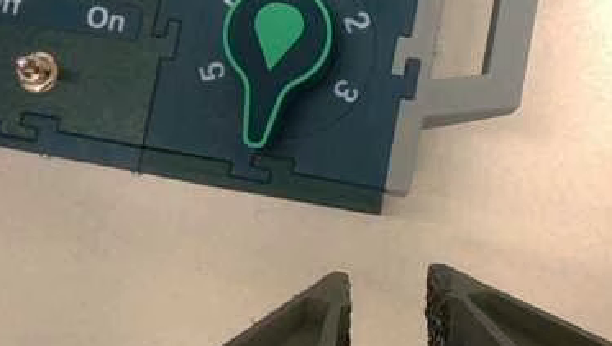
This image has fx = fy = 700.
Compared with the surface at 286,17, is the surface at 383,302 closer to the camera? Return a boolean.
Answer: false
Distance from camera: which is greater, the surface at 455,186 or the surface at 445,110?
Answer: the surface at 455,186
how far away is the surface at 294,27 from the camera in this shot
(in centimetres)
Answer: 26.5 centimeters
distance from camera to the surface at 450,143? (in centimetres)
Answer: 36.2 centimeters
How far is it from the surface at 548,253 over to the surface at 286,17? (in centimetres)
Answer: 18.7 centimeters
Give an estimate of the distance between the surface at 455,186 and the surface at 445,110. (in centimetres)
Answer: 9.0 centimeters
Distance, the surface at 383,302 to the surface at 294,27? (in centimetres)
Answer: 16.2 centimeters
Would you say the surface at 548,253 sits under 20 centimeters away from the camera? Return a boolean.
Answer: false
